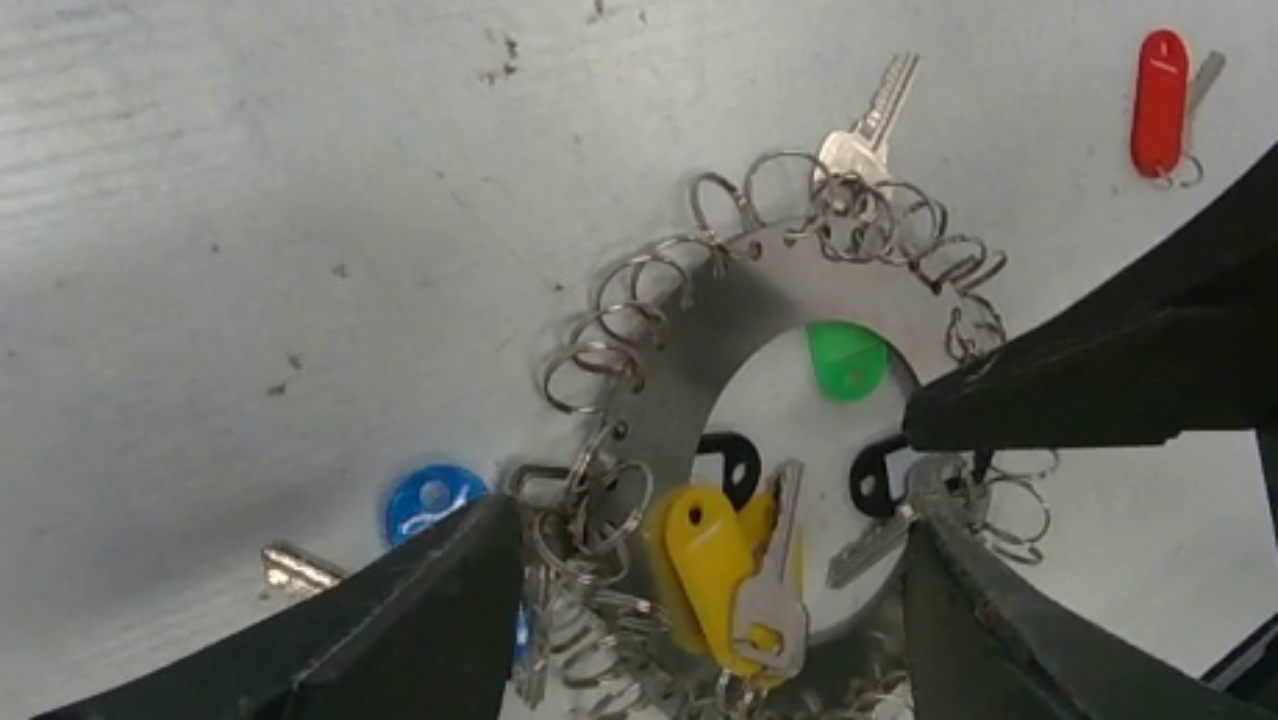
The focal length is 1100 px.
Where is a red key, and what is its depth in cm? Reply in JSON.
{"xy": [1159, 98], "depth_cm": 35.8}
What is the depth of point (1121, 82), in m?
0.35
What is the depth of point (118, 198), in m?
0.19
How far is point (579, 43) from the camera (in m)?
0.24
